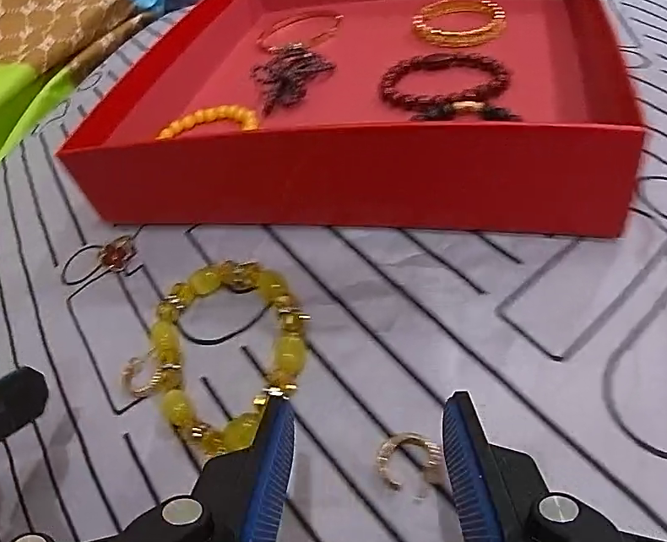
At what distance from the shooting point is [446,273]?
183mm

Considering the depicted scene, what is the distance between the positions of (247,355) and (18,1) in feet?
1.565

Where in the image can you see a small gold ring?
(140, 376)

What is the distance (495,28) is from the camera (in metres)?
0.280

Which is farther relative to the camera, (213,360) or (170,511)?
(213,360)

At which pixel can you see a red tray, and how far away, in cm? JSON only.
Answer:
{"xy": [364, 180], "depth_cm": 18.2}

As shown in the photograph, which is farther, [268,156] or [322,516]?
[268,156]

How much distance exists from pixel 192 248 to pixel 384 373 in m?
0.107

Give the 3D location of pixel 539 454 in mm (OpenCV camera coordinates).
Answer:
(59, 53, 136)

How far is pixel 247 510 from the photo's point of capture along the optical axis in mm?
82

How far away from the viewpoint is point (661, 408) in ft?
0.433

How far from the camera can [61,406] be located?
18.7 centimetres

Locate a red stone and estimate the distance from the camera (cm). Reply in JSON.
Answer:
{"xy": [111, 256], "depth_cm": 23.4}

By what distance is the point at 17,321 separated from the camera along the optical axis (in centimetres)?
22.5

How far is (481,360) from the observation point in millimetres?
159

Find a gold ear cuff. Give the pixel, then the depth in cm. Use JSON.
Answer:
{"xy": [405, 458], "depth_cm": 14.6}

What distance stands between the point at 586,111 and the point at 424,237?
111 mm

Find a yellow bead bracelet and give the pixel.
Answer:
(174,340)

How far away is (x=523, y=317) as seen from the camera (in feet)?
0.539

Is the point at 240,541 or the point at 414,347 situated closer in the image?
the point at 240,541

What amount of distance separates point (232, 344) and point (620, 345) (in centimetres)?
13.4

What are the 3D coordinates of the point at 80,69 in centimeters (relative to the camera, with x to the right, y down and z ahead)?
(-24.0, -18.9, 42.7)
